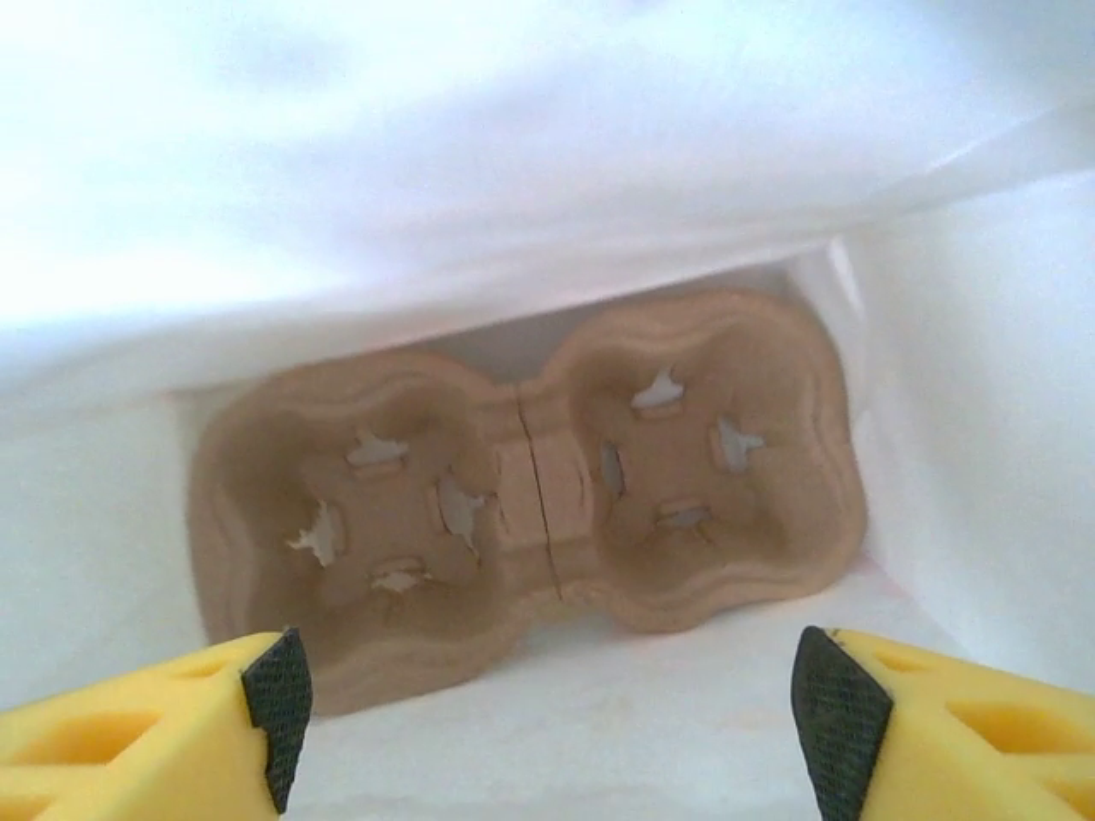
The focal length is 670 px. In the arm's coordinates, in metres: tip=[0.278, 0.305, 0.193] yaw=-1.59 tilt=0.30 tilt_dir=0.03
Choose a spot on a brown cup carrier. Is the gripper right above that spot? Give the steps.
Brown cup carrier: pixel (532, 488)
Spot straight below the gripper: (553, 463)
Gap right in the image ~ -0.006 m
Gap up in the image ~ -0.007 m
Image right, in the arm's axes = (cos(yaw), sin(yaw)) = (cos(-1.59), sin(-1.59)) = (-0.019, -1.000)
Image up, in the arm's axes = (-sin(yaw), cos(yaw)) = (1.000, -0.019)
Move = gap right * image right + gap up * image up = -0.006 * (-0.019, -1.000) + (-0.007) * (1.000, -0.019) = (-0.007, 0.006) m
New position = tip + move = (0.278, 0.305) + (-0.007, 0.006) = (0.271, 0.311) m
Distance to move = sqrt((-0.007)**2 + 0.006**2) = 0.009 m
Lined up (within 0.02 m)? 0.009 < 0.02, so yes
